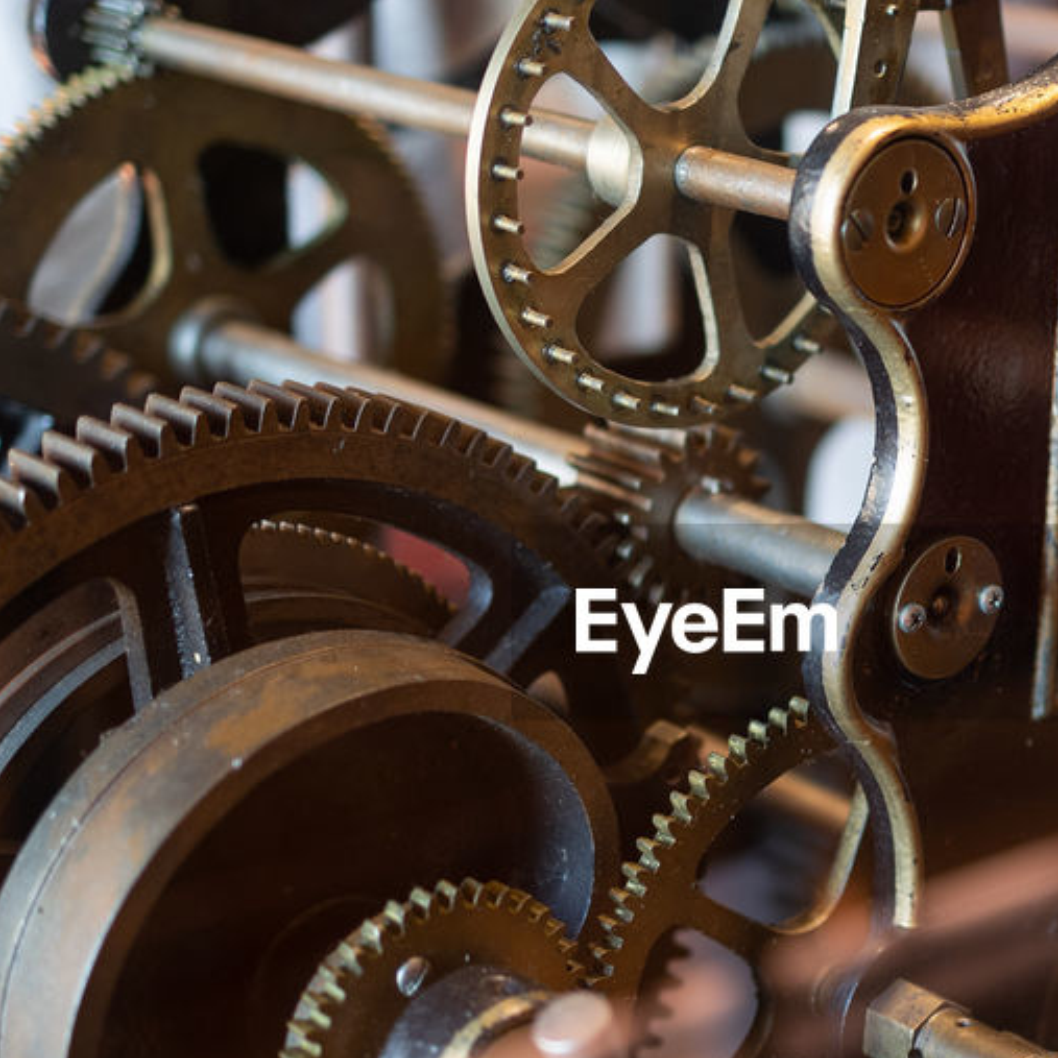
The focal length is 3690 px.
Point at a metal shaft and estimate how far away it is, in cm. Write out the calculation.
Location: (443, 109)
Opposite edges: (132, 34), (789, 195)
Span in the image = √((789 - 132)² + (195 - 34)²) = 676 px
Physical span ≈ 20.1 cm
Distance from the camera = focal length × physical span / span in the image = 3690 × 20.1 / 676 = 109.7 cm
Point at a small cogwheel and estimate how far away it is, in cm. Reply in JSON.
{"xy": [380, 998], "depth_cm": 91.4}
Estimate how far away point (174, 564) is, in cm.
95.5
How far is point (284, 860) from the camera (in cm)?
94.1
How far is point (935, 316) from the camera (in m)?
0.97
